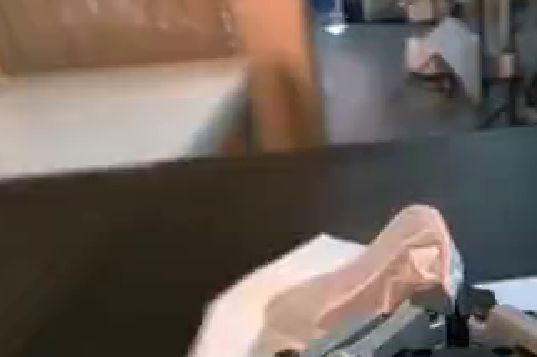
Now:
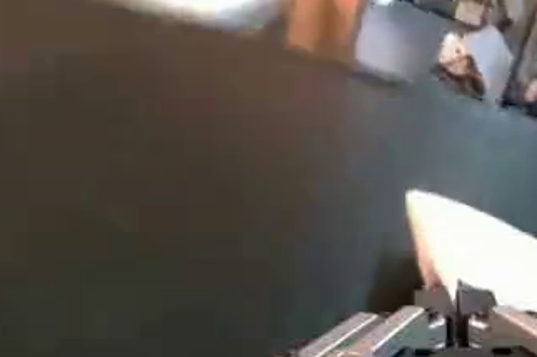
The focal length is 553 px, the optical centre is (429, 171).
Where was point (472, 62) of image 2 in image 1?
[441, 60]
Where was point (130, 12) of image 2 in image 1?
[114, 177]
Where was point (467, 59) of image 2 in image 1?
[435, 58]
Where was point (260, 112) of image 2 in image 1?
[264, 233]
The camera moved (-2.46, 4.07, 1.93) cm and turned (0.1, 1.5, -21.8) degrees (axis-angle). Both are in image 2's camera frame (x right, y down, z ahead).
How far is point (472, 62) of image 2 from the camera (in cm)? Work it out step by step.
Same point in image 1: (441, 60)
Lens distortion: small
With the camera's turn undone = (441, 60) rotated by (-0.1, -1.5, 21.8) degrees = (467, 71)
Parallax in y = 71 − 62 = 9 px, too small to triangulate
Depth by eye ≈ 335.1 cm
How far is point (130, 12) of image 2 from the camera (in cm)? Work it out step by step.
Same point in image 1: (114, 177)
Lens distortion: small
With the camera's turn undone = (114, 177) rotated by (-0.1, -1.5, 21.8) degrees = (115, 56)
Parallax in y = 56 − 12 = 44 px
Pixels from centre = 56 − 171 = -115 px
Depth = (focal length × move down − pixels from centre × move ahead) ÷ parallax = (553 × 4.07 − (-115) × 1.93) ÷ 44 = (2250.71 − (-221.95)) ÷ 44 = 2472.66 ÷ 44 = 56.2 cm
